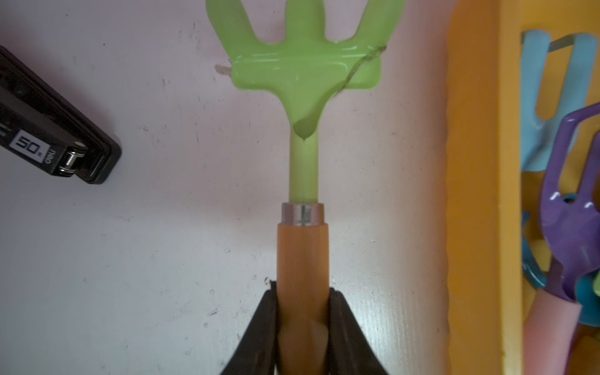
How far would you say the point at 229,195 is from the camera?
0.17 m

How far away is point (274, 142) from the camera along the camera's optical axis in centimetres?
16.5

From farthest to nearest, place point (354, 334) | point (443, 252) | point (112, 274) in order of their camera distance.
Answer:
point (112, 274) → point (443, 252) → point (354, 334)

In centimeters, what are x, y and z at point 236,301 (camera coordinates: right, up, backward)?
(-5.1, -8.7, -16.6)

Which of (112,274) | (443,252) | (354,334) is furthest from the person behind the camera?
(112,274)

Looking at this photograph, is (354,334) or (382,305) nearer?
(354,334)

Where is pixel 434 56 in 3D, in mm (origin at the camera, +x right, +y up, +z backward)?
(99, 89, -155)

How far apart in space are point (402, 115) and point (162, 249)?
0.21 metres

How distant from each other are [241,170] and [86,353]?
19.5 cm

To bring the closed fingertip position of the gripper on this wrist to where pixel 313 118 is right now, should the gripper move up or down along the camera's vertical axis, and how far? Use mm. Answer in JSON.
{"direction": "up", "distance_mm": 79}

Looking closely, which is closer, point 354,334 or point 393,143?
point 354,334

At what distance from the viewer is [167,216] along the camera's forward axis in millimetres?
171

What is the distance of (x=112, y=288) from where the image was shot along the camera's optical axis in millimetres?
174

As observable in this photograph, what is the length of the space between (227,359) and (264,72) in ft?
0.64

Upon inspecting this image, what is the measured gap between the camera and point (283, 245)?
3.42 inches

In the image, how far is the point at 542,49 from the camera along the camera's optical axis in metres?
0.12

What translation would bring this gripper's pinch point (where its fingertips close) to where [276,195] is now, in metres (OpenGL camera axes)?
(-0.019, 0.042, -0.069)

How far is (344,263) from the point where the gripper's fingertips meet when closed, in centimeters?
7.3

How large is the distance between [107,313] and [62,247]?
6.5 cm

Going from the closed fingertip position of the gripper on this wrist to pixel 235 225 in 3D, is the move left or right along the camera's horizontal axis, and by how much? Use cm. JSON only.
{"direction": "left", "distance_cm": 5.2}

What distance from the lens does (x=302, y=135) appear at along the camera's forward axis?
97 mm

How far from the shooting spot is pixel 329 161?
161 millimetres

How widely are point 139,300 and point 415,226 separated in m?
0.23

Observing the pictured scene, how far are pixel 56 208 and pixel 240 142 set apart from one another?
0.17 metres

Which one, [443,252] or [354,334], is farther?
[443,252]

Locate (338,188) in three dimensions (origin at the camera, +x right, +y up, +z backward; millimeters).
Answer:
(29, -3, -160)

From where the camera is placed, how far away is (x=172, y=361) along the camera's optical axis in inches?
6.68
